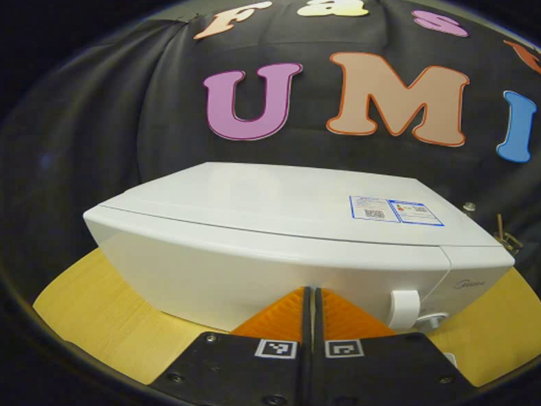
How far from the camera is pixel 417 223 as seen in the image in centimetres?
15.7

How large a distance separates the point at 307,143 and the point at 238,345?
1.722 feet

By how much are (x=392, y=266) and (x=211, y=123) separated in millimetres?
651

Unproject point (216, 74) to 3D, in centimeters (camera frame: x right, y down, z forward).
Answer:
(-18.9, -43.9, 55.3)

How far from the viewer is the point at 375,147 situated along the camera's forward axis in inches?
18.95

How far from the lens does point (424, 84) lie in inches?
14.70

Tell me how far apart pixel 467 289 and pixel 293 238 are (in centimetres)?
15.5

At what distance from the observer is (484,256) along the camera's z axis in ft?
0.335

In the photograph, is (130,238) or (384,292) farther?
(130,238)

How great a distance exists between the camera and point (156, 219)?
0.539ft

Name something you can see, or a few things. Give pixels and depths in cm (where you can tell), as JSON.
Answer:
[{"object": "wooden table", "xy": [99, 303]}, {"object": "white handle", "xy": [404, 309], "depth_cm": 11.2}, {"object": "white microwave oven", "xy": [285, 249], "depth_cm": 13.0}]

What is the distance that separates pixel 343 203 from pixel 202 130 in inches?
23.36

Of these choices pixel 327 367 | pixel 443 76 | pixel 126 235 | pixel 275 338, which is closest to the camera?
pixel 327 367

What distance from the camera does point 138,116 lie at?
2.264ft

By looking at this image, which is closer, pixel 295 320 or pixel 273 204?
pixel 295 320

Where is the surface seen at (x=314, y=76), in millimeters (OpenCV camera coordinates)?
(92, -361, 457)

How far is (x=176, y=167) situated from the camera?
0.720 meters

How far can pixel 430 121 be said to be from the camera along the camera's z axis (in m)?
0.407
